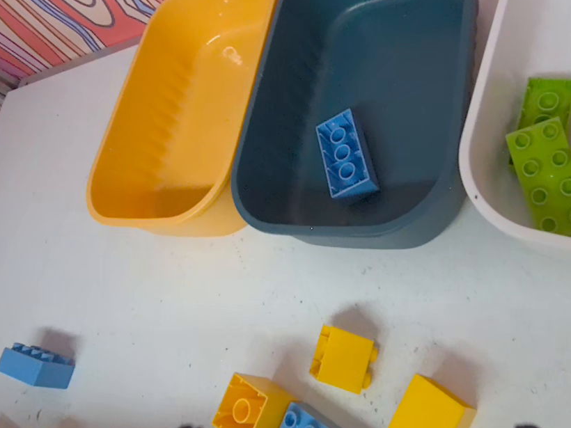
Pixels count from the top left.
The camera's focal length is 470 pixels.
So how far away from us is point (115, 52) in this picture, in cm?
Answer: approx. 68.9 centimetres
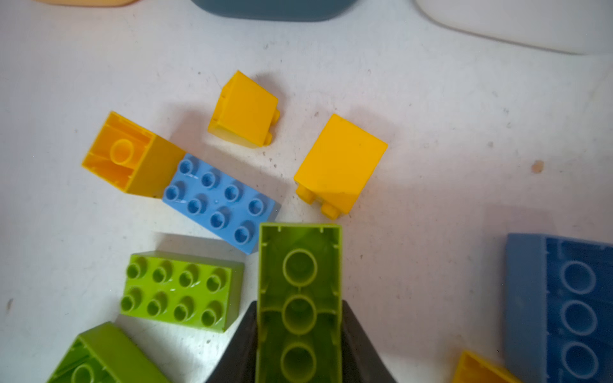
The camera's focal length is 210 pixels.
So how far away from us is point (272, 114) in this picture, in cm?
Answer: approx. 13.4 centimetres
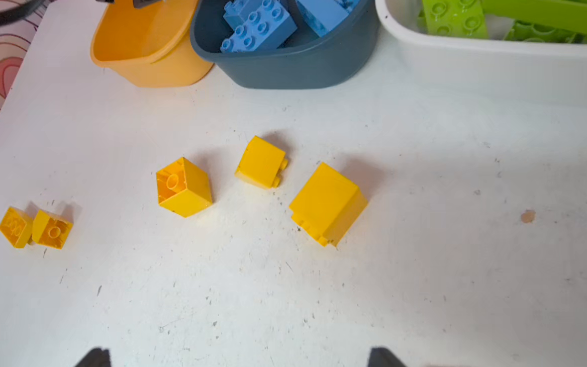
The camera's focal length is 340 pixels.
So how far away from us is point (122, 258) in this picture, in cm?
Answer: approx. 32.4 centimetres
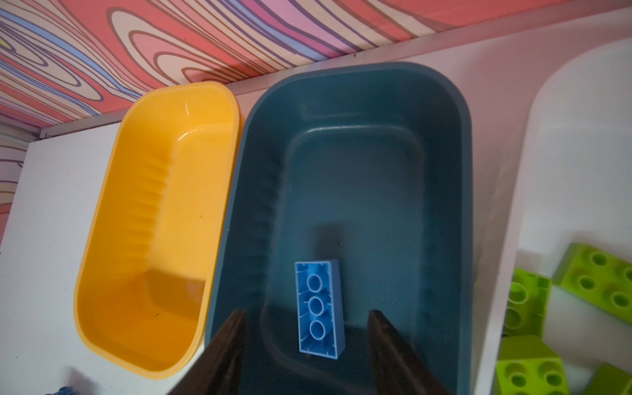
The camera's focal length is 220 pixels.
So how far away from us is point (227, 176) in this picture, in cm?
Answer: approx. 18.6 centimetres
